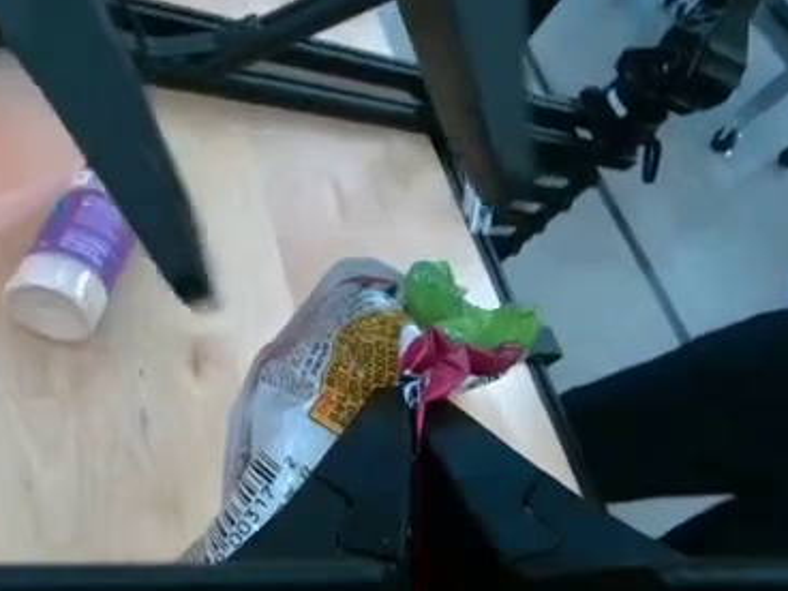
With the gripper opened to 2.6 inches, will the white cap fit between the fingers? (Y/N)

Y

